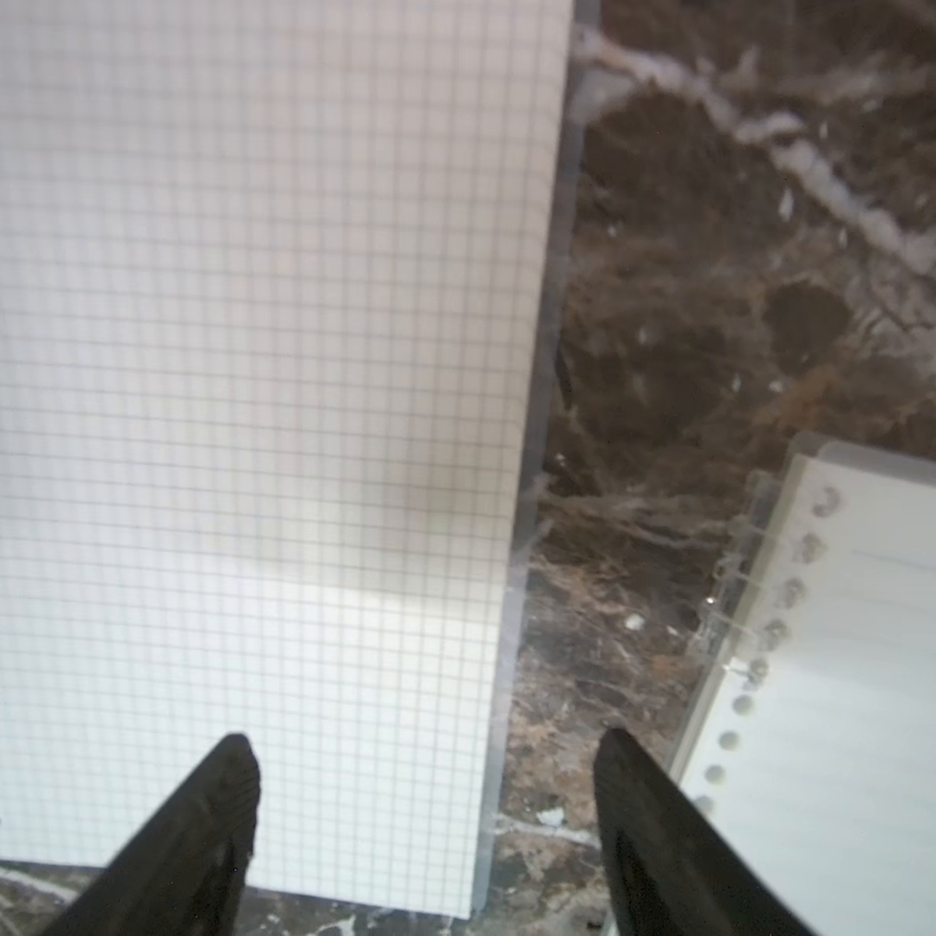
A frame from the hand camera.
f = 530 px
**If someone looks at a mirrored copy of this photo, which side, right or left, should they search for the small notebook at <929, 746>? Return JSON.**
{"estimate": "left"}

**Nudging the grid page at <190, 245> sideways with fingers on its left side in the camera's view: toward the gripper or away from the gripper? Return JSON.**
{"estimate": "toward the gripper"}

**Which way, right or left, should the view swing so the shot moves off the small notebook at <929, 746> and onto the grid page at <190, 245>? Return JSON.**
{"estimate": "left"}

